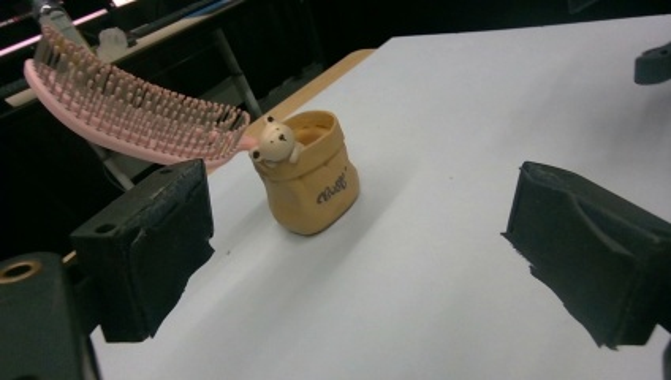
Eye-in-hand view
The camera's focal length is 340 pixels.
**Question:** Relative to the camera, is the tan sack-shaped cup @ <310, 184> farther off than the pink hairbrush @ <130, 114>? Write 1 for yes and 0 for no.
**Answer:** 1

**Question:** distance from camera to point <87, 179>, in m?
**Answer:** 1.409 meters

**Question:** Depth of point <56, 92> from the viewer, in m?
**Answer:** 0.172 meters

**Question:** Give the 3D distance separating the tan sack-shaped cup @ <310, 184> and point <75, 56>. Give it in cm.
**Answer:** 16.2 centimeters

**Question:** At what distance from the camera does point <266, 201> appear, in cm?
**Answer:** 35.6 centimeters

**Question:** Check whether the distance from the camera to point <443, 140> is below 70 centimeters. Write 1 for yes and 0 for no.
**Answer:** 1

